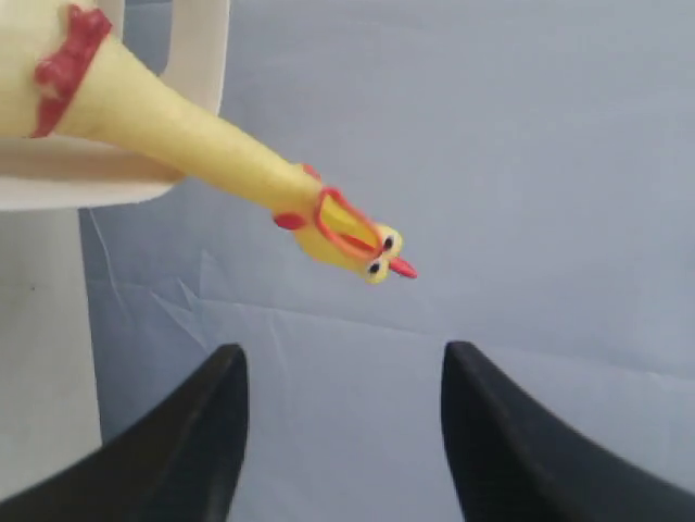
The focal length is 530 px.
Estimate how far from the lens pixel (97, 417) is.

384 millimetres.

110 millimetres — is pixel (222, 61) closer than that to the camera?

No.

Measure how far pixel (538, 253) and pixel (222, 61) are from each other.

254 millimetres.

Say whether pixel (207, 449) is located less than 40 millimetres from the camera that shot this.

No.

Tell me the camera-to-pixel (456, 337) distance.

411 millimetres.

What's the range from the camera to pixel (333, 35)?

409 millimetres.

